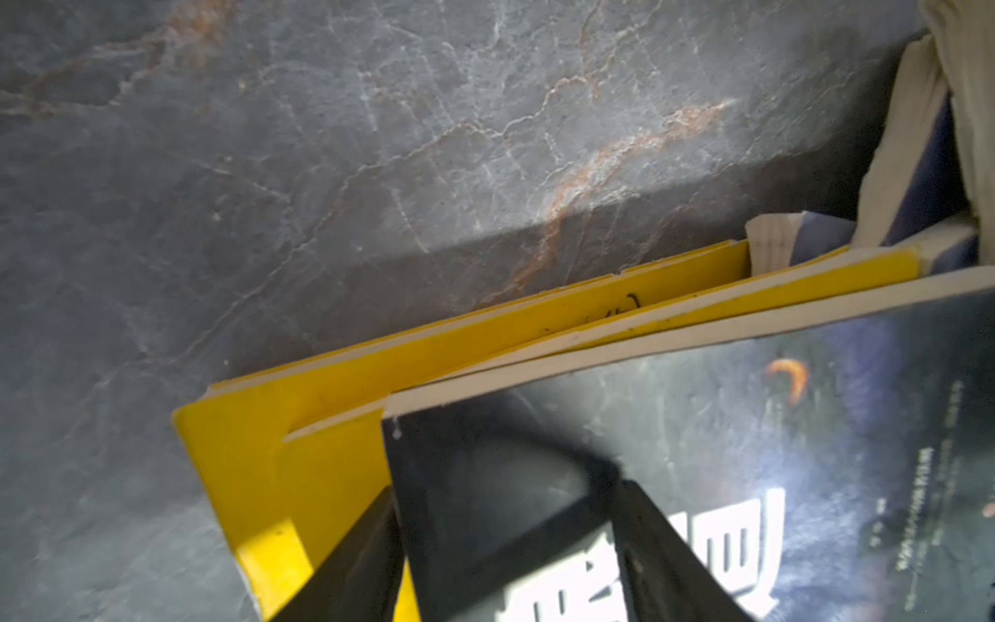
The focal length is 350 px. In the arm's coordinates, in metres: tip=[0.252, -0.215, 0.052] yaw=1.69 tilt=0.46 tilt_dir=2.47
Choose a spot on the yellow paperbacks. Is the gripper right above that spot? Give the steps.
Yellow paperbacks: at (301, 473)
Going straight down, the gripper lands at: (500, 508)
Error right in the picture ≈ -0.050 m
Error up in the picture ≈ 0.009 m
Picture right, in the arm's axes = (cos(yaw), sin(yaw)) = (cos(1.69), sin(1.69)) = (-0.119, 0.993)
Picture up, in the arm's axes = (-sin(yaw), cos(yaw)) = (-0.993, -0.119)
Move = error right · picture right + error up · picture up = -0.050 · (-0.119, 0.993) + 0.009 · (-0.993, -0.119) = (-0.003, -0.051) m
New position = tip + move = (0.252, -0.215) + (-0.003, -0.051) = (0.249, -0.266) m
Distance to move = √((-0.003)² + (-0.051)²) = 0.051 m
Lined up (within 0.02 m)? 0.051 ≥ 0.02, so no
